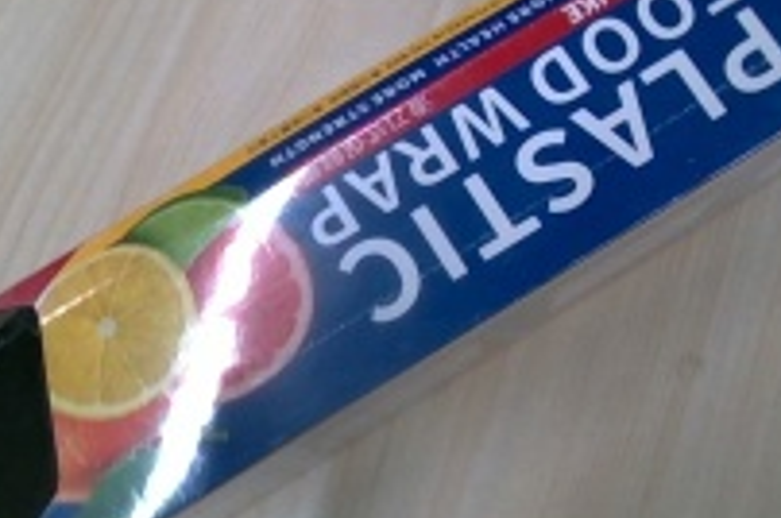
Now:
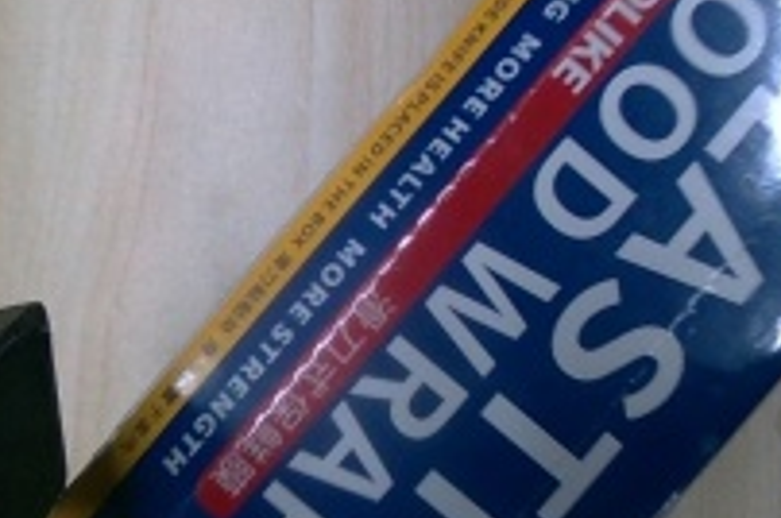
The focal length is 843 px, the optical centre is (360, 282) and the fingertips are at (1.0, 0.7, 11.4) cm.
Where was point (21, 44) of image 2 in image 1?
out of view
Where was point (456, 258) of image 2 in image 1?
[476, 92]
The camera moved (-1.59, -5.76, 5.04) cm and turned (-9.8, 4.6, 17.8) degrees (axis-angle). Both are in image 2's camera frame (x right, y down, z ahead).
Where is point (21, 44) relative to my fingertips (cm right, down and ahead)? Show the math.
Same point in image 1: out of view, so can't triangulate
Depth by eye ~ 15.0 cm
Right of the camera = (x - centre x) * depth / focal length = (21 - 360) * 15.0 / 843 = -6.0 cm
Down from the camera = (y - centre y) * depth / focal length = (44 - 282) * 15.0 / 843 = -4.2 cm
Offset = (right, down, depth) - fingertips = (-6.0, -4.2, 15.0) - (1.0, 0.7, 11.4) = (-7.0, -4.9, 3.6) cm
Between the fingers? no
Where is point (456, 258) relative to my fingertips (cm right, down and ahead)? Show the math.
Same point in image 1: (476, 92)
Lens distortion: small
With the camera's turn undone = (476, 92) rotated by (9.8, -4.6, -17.8) degrees = (323, -81)
Disparity in y = -81 - 258 = -339 px
Pixels from centre = -81 - 282 = -363 px
Depth = (focal length * move down - pixels from centre * move ahead) / disparity = (843 * (-5.76) - (-363) * 5.04) / (-339) = (-4855.68 - (-1829.52)) / (-339) = -3026.16 / (-339) = 8.9 cm
Right of the camera = (x - centre x) * depth / focal length = (456 - 360) * 8.9 / 843 = 1.0 cm
Down from the camera = (y - centre y) * depth / focal length = (258 - 282) * 8.9 / 843 = -0.3 cm
Offset = (right, down, depth) - fingertips = (1.0, -0.3, 8.9) - (1.0, 0.7, 11.4) = (0.0, -1.0, -2.5) cm
Between the fingers? maybe
